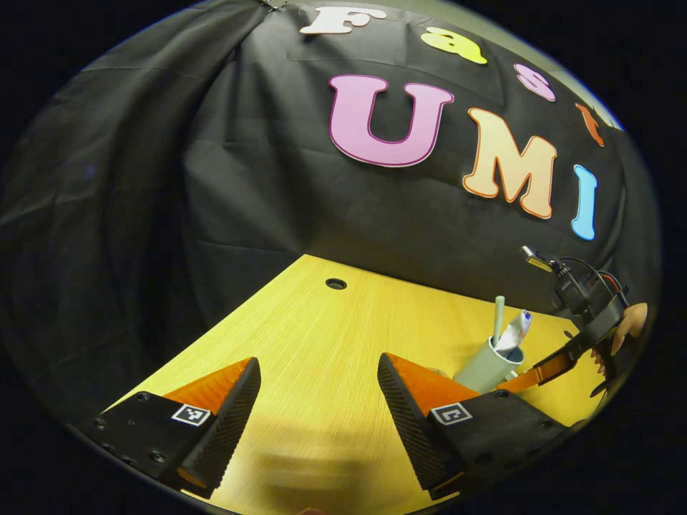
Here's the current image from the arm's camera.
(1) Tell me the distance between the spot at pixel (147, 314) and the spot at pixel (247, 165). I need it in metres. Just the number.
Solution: 0.601
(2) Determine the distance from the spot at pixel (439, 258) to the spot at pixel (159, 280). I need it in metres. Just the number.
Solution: 0.847
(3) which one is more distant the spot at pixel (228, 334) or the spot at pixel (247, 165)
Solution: spot at pixel (247, 165)
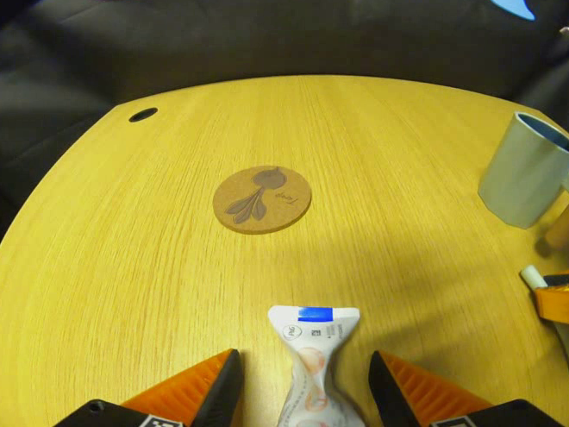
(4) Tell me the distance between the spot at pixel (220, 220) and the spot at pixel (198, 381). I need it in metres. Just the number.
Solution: 0.146
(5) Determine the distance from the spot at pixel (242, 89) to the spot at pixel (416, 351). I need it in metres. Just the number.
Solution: 0.521
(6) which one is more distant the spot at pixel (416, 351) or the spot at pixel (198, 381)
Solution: spot at pixel (416, 351)
